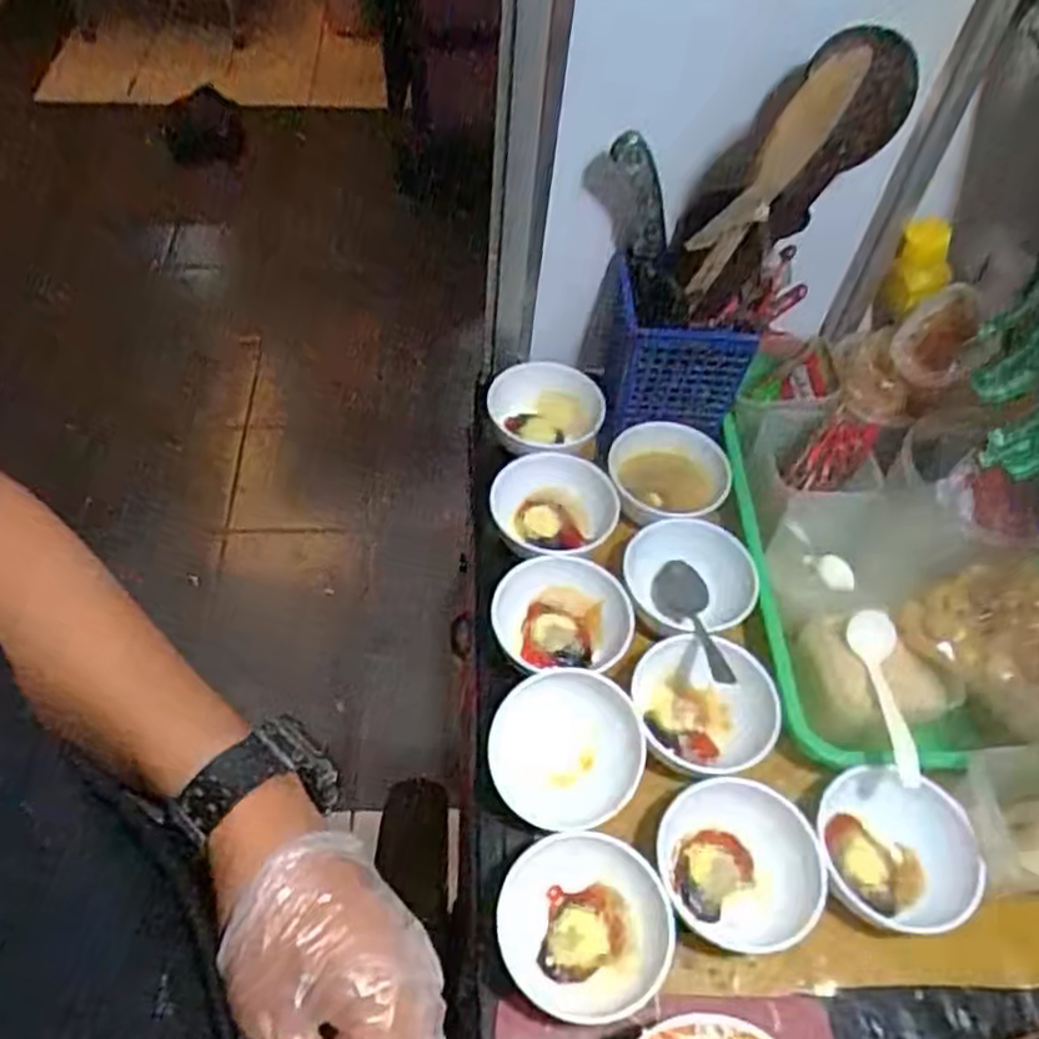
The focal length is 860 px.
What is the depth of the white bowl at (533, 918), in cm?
47.8
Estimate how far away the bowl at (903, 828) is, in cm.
51.5
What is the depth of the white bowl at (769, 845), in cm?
50.4
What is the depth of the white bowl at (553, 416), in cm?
70.5
